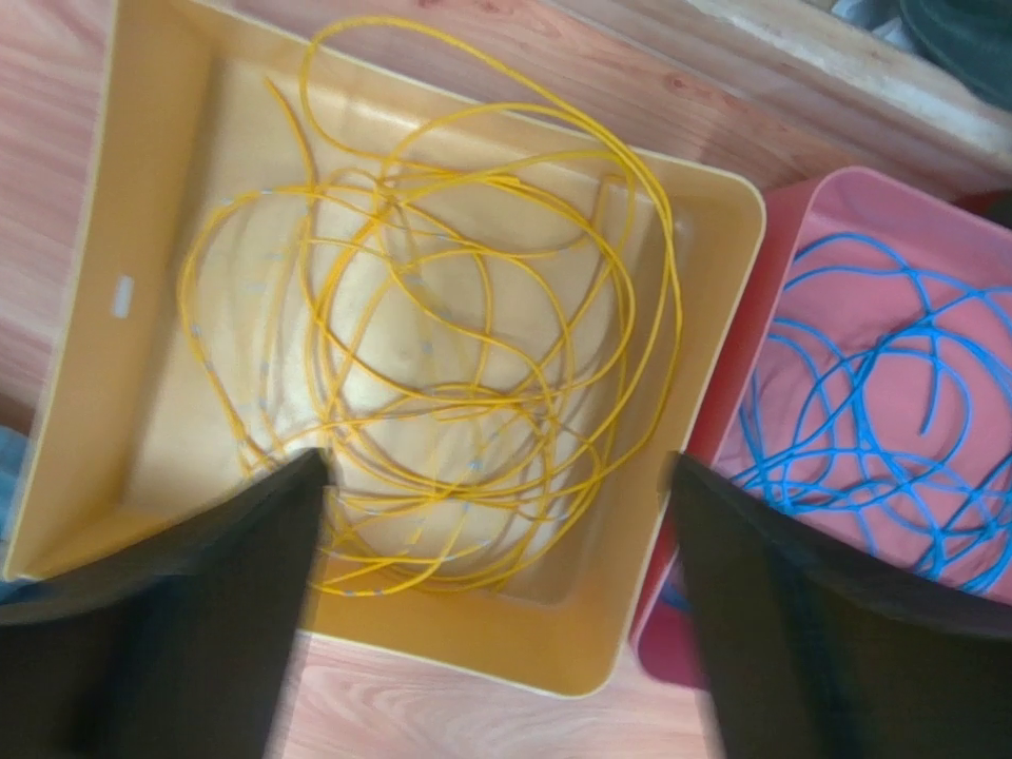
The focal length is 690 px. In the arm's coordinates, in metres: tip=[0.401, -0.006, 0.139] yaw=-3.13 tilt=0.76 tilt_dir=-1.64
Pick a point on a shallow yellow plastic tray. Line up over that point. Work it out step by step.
Shallow yellow plastic tray: pixel (133, 444)
Going straight down, the gripper lands at: (476, 397)
Offset right in the image ≈ -0.132 m
Offset up in the image ≈ -0.017 m
Image right, in the arm's axes = (cos(yaw), sin(yaw)) = (cos(-3.13), sin(-3.13)) = (-1.000, -0.012)
Image up, in the arm's axes = (-sin(yaw), cos(yaw)) = (0.012, -1.000)
Move = offset right * image right + offset up * image up = -0.132 * (-1.000, -0.012) + (-0.017) * (0.012, -1.000) = (0.132, 0.019) m
Goal = tip + move = (0.401, -0.006) + (0.132, 0.019) = (0.533, 0.013) m
Distance to move = sqrt(0.132^2 + 0.019^2) = 0.133 m
Lined up to begin with (within 0.02 m)? 0.133 >= 0.02, so no
